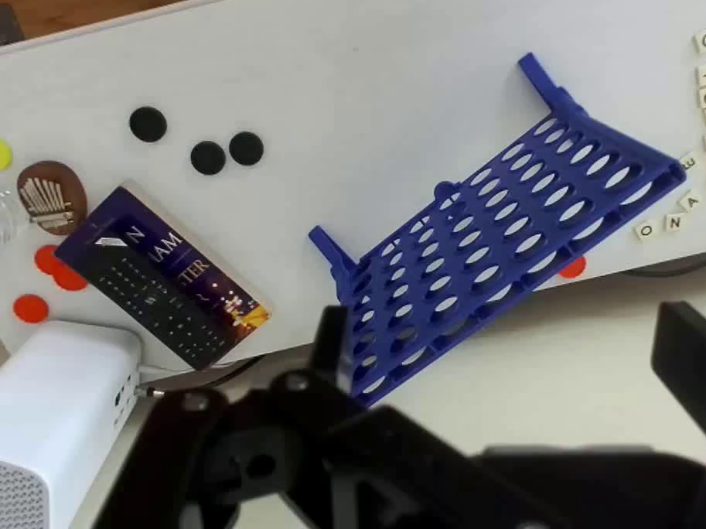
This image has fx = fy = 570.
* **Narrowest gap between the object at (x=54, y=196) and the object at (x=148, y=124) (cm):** 6.7 centimeters
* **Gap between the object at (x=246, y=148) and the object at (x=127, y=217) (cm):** 7.8 centimeters
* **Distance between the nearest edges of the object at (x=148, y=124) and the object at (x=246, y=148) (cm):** 5.8 centimeters
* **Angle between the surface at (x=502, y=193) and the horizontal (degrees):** 90 deg
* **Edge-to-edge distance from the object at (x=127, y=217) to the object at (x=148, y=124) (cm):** 4.0 centimeters
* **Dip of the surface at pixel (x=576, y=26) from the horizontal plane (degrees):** 0 deg
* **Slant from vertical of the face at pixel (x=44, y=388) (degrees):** 3 deg
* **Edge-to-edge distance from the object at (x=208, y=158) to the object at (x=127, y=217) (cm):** 4.7 centimeters
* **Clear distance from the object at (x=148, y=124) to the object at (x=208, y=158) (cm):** 2.9 centimeters
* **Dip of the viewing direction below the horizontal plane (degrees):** 65 deg
